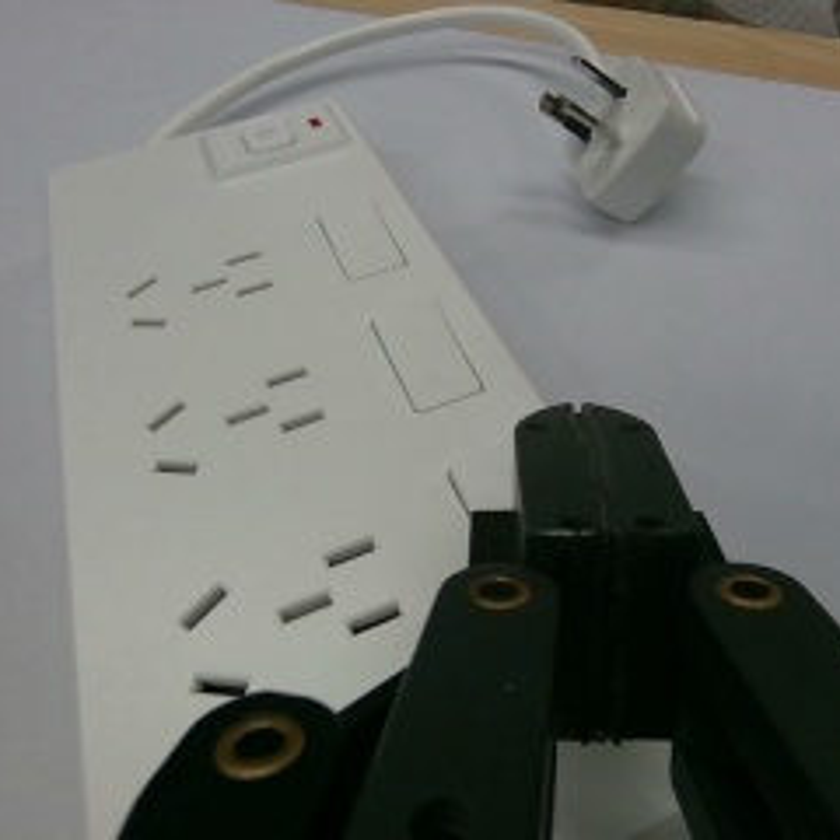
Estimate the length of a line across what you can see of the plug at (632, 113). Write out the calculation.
Actual size: about 3.5 cm
Edges: (575, 171), (671, 75)
Size in the image = sqrt((671 - 575)^2 + (171 - 75)^2) = 136 px
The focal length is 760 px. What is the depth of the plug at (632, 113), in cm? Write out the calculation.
Depth = focal length * actual size / size in the image = 760 * 3.5 / 136 = 19.6 cm
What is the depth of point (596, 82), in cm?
21.0
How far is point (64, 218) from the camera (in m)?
0.19
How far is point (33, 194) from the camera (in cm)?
24.8
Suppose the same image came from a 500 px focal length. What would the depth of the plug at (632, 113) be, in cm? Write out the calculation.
Depth = focal length * actual size / size in the image = 500 * 3.5 / 136 = 12.9 cm
